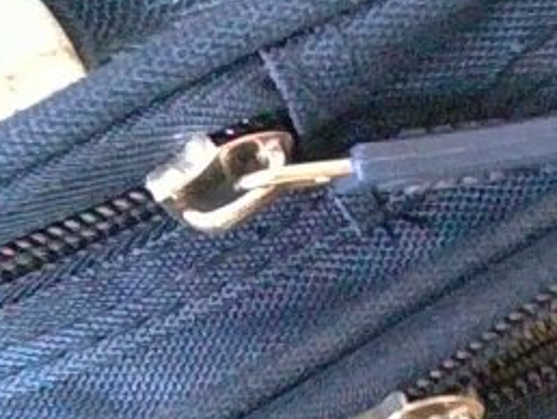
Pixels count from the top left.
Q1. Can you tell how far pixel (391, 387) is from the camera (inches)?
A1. ~4.4 in

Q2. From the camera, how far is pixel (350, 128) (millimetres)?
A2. ~112 mm

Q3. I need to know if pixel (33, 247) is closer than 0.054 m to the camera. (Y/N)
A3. N

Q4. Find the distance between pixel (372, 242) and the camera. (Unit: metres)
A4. ~0.115 m

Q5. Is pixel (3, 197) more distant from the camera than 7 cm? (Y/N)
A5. Y

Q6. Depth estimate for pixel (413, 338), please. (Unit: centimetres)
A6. ~11.3 cm

